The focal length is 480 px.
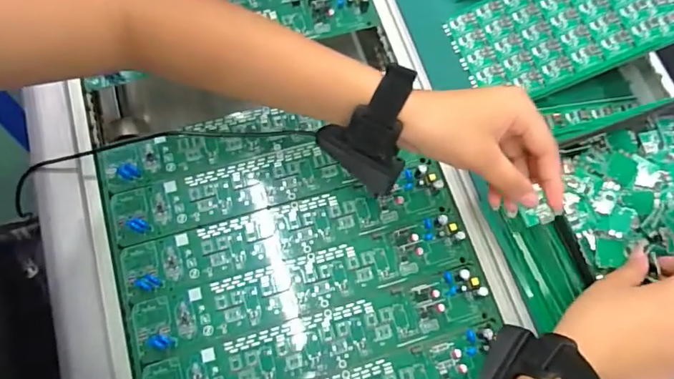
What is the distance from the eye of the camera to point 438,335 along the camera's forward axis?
0.386 meters

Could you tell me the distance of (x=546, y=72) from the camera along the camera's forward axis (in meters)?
0.437

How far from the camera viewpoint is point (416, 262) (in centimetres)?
40.6

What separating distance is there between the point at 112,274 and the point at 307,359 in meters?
0.172

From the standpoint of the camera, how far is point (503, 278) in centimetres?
40.1

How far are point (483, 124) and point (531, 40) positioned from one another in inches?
7.32

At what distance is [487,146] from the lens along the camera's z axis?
0.314 m

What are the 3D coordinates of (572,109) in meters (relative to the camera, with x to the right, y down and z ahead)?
(0.220, -0.075, 0.448)

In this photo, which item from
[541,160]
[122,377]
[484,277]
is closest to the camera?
[541,160]

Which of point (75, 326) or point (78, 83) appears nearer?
point (75, 326)

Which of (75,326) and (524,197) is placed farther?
(75,326)

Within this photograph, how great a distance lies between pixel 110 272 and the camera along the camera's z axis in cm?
38.8

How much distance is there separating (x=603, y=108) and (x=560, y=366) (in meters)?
0.270

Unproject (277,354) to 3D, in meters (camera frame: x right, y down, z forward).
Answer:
(-0.047, 0.129, 0.375)

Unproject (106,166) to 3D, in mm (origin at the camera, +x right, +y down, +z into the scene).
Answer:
(-201, -20, 417)

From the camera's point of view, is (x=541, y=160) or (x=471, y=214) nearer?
(x=541, y=160)

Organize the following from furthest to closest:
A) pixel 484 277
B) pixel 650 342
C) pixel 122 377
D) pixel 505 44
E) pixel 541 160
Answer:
pixel 505 44 > pixel 484 277 > pixel 122 377 > pixel 541 160 > pixel 650 342

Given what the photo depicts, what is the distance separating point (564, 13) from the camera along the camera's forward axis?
1.453 feet

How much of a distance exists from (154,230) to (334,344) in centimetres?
17.5

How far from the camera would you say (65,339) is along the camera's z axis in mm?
364

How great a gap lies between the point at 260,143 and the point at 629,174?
313 millimetres

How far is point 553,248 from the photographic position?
389 mm

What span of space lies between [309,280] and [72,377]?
190mm
